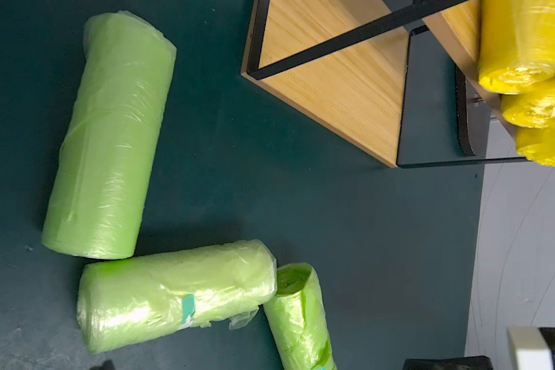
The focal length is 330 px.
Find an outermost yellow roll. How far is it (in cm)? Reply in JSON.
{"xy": [527, 12], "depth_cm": 19.3}
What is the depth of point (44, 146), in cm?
20.6
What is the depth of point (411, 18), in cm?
18.4
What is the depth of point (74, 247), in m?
0.19
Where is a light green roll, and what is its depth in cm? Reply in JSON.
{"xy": [144, 298], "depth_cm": 20.4}
